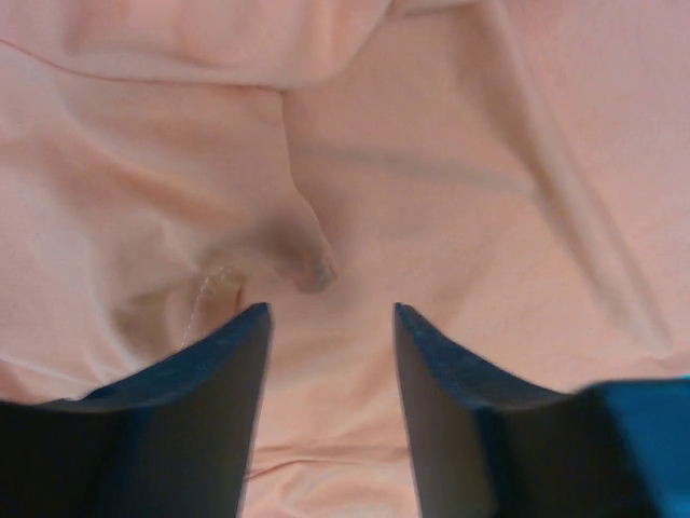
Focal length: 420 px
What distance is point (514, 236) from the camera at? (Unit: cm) 18.3 cm
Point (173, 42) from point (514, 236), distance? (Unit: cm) 14.7 cm
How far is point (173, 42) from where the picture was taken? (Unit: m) 0.117 m
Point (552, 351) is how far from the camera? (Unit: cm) 22.3 cm
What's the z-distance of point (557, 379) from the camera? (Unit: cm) 23.4 cm
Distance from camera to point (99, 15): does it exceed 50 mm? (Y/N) Y
